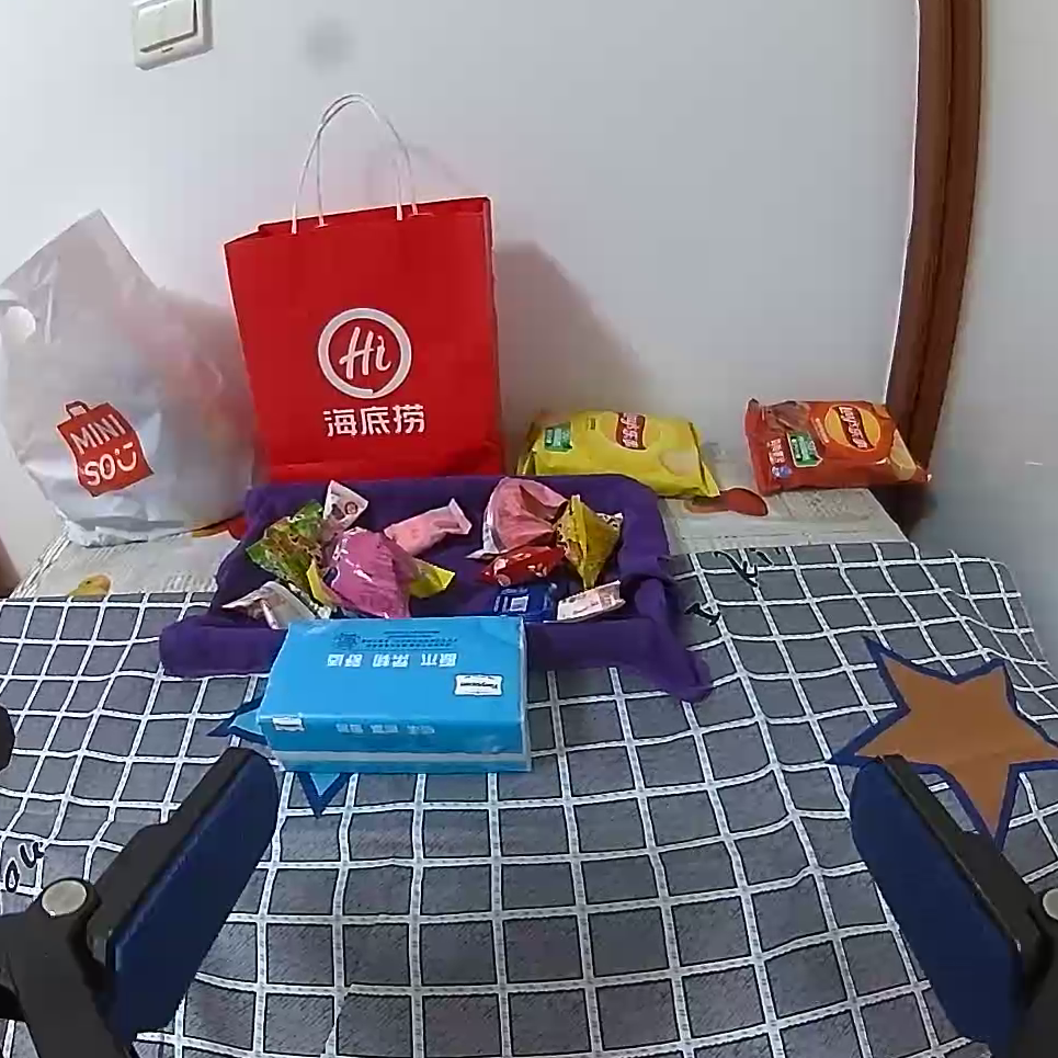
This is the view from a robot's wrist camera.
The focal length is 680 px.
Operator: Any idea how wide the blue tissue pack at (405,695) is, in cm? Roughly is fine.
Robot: 9 cm
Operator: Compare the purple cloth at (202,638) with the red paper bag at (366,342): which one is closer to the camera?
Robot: the purple cloth
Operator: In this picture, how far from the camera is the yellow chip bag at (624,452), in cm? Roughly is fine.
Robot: 64 cm
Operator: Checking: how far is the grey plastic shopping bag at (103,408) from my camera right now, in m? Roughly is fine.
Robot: 0.50 m
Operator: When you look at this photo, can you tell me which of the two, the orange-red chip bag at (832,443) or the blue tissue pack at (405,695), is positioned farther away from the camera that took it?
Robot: the orange-red chip bag
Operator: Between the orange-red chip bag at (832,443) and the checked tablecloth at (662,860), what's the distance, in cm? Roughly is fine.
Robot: 49 cm
